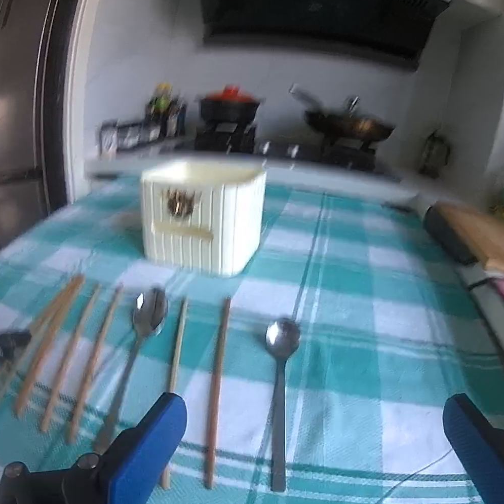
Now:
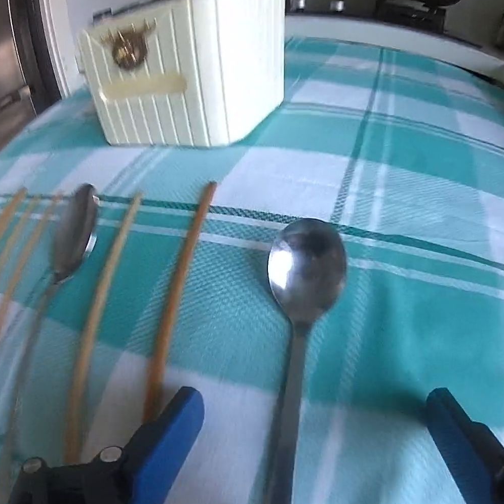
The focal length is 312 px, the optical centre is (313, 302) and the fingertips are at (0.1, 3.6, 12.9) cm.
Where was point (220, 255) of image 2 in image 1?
[239, 333]
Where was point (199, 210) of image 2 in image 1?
[224, 312]
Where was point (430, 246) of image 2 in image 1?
[341, 328]
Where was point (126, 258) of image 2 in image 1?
[187, 331]
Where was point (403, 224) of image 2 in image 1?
[327, 319]
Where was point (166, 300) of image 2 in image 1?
[216, 350]
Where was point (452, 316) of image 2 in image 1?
[350, 357]
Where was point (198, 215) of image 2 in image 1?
[224, 314]
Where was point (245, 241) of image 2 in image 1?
[250, 328]
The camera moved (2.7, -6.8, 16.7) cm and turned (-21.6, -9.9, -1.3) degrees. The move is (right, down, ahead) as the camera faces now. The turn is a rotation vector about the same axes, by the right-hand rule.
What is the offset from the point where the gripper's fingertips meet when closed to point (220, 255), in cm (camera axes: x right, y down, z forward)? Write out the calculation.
Same point in image 1: (239, 333)
Lens distortion: small
Without the rotation = (239, 333) rotated by (21.6, 9.9, 1.3) degrees = (294, 212)
Parallax in x = 294 - 220 = 74 px
Pixels from centre = 294 - 313 = -19 px
Depth = (focal length * move right - pixels from centre * move ahead) / parallax = (312 * 2.7 - (-19) * 16.7) / 74 = (842.4 - (-317.3)) / 74 = 1159.7 / 74 = 15.7 cm
Right of the camera ≈ -4.9 cm
Down from the camera ≈ -2.5 cm
From the fingertips = (right, down, depth) - fingertips = (-4.9, -2.5, 15.7) - (0.1, 3.6, 12.9) = (-5.0, -6.1, 2.8) cm
If I closed now, would that point be between the fingertips? no
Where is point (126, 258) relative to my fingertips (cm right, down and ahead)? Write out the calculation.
Same point in image 1: (187, 331)
Lens distortion: too large to triangulate
Depth ≈ 15.0 cm
Right of the camera ≈ -10.4 cm
Down from the camera ≈ -2.5 cm
From the fingertips = (right, down, depth) - fingertips = (-10.4, -2.5, 15.0) - (0.1, 3.6, 12.9) = (-10.5, -6.1, 2.1) cm
If I closed now, would that point be between the fingertips? no
